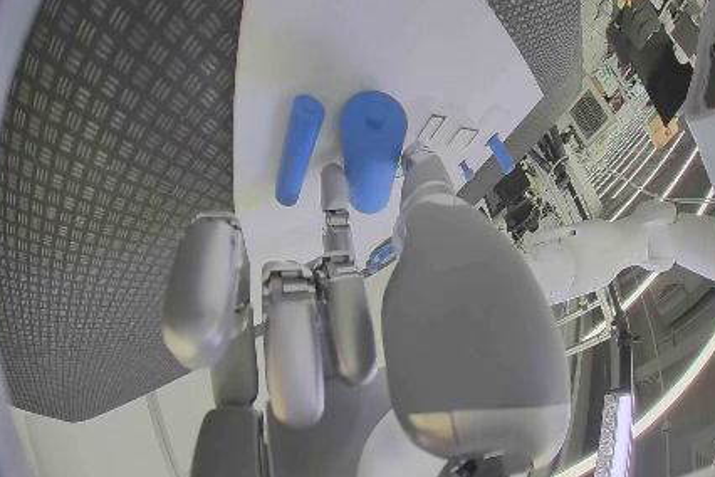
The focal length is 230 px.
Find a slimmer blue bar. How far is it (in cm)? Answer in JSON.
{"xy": [296, 146], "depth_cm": 8.9}
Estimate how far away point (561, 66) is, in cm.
22.6
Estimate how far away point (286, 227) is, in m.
0.163
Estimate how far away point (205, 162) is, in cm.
8.3
